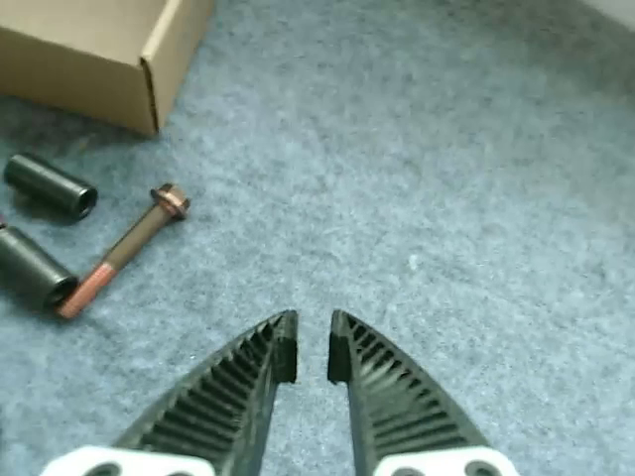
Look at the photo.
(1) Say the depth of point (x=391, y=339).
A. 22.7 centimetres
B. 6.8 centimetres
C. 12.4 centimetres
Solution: A.
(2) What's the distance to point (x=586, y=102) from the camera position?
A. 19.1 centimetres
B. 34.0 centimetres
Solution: B.
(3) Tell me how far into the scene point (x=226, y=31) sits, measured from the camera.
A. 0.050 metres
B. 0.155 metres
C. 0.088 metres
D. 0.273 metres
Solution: D.
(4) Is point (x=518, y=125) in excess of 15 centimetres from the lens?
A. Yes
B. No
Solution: A.
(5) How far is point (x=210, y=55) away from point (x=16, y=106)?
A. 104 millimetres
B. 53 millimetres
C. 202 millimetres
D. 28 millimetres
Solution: A.
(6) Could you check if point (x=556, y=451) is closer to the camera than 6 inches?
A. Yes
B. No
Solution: B.
